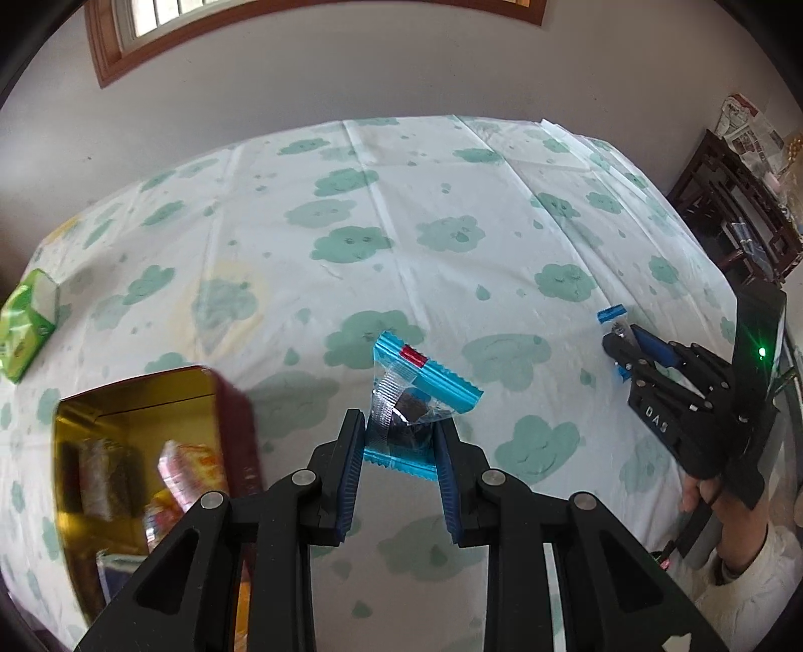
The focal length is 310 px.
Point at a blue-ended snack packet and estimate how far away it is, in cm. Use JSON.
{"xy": [416, 392], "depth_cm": 11.3}
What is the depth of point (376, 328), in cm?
21.6
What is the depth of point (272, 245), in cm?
25.1
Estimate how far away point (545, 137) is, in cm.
40.2
